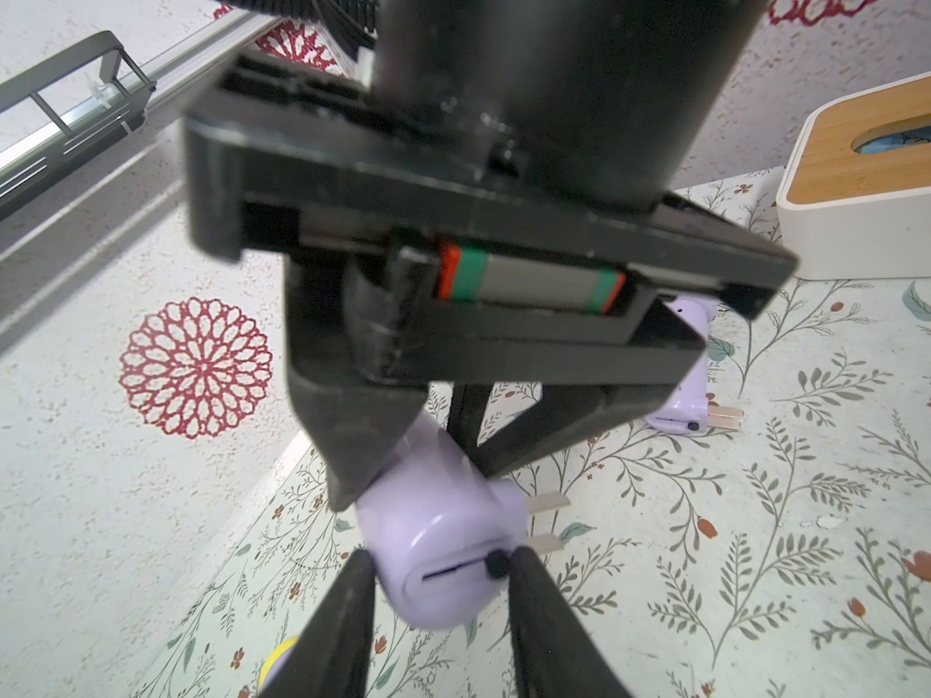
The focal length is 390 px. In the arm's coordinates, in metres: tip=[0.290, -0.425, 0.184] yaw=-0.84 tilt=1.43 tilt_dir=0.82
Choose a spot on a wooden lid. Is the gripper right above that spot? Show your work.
Wooden lid: pixel (909, 164)
Spot straight below the gripper: (450, 566)
Offset right in the image ≈ 0.248 m
Offset up in the image ≈ 0.197 m
Image right, in the arm's axes = (cos(yaw), sin(yaw)) = (cos(-0.84), sin(-0.84)) = (0.667, -0.745)
Image up, in the arm's axes = (-sin(yaw), cos(yaw)) = (0.745, 0.667)
Move = offset right × image right + offset up × image up = 0.248 × (0.667, -0.745) + 0.197 × (0.745, 0.667) = (0.312, -0.053) m
New position = tip + move = (0.290, -0.425) + (0.312, -0.053) = (0.602, -0.478) m
Length of the move = √(0.312² + (-0.053)²) = 0.316 m
Lined up (within 0.02 m)? 0.316 ≥ 0.02, so no
